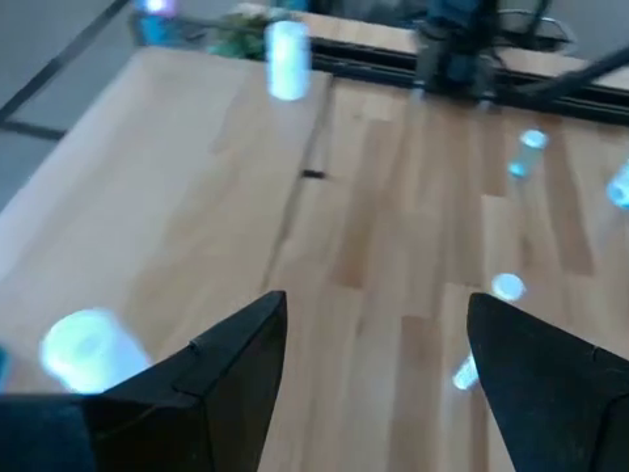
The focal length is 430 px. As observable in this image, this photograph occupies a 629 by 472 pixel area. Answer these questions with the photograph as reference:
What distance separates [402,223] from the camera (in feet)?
1.65

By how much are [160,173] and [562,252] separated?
0.44m

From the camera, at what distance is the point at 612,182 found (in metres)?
0.55

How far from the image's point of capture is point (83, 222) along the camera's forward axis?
1.018ft

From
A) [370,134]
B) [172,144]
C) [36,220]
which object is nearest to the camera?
[36,220]

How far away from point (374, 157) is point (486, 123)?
0.644ft

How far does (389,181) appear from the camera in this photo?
1.791 feet

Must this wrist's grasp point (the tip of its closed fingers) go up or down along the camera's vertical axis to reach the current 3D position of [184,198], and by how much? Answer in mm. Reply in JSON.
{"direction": "up", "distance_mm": 48}

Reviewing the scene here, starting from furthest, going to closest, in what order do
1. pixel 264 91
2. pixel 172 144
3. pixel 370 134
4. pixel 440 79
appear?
pixel 440 79 → pixel 370 134 → pixel 264 91 → pixel 172 144

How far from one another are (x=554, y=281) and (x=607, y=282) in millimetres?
63

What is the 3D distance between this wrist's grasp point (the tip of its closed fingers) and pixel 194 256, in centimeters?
21.2

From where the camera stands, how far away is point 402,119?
2.037 feet

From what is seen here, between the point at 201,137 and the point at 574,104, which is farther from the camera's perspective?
the point at 574,104

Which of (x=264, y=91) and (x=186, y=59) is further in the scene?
(x=186, y=59)

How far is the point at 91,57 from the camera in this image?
7.120 feet

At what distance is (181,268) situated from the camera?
11.39 inches

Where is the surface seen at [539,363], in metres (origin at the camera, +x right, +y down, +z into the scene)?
(0.040, 0.023, 0.073)

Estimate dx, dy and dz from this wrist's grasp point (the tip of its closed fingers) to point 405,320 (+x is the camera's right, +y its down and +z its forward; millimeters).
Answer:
(75, 67, 321)

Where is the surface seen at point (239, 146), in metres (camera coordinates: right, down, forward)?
(-0.062, -0.075, 0.359)

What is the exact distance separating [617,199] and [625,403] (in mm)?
595

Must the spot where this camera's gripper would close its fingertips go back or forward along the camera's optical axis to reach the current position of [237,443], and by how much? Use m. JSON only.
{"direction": "back", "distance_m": 0.038}

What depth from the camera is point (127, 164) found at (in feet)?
1.13

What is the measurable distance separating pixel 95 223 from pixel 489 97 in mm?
570

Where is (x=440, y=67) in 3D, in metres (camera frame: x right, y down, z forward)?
(0.196, -0.260, 0.642)

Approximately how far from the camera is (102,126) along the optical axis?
0.37 meters

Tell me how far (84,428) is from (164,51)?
474mm

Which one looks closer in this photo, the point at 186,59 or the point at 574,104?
the point at 186,59
